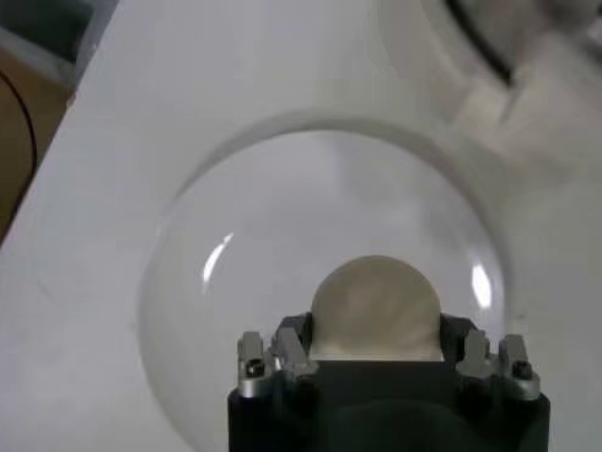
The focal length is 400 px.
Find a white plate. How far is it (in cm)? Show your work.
Location: (320, 198)
Edge pixels: (140, 337), (467, 202)
Size in pixels = √((467 - 140)² + (337 - 202)²) = 354 px
Actual size ≈ 30.1 cm
Depth = focal length · actual size / size in pixels = 400 · 30.1 / 354 = 34.0 cm
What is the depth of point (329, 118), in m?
0.354
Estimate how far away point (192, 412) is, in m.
0.356
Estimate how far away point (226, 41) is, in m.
0.342
